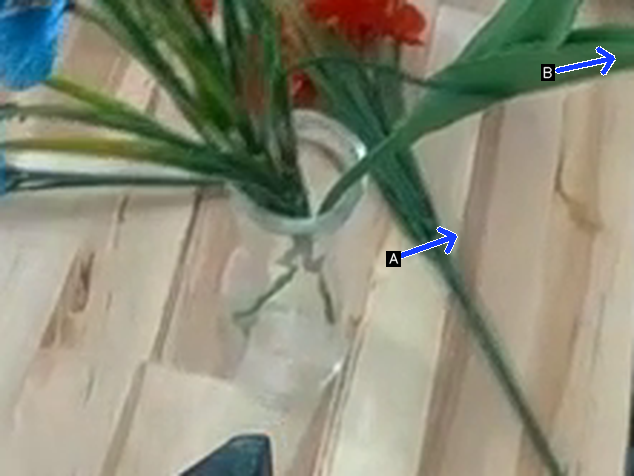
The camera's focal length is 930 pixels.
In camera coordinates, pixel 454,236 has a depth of 18 inches.
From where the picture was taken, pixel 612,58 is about 8 inches away.
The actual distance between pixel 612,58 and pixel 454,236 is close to 10 inches.
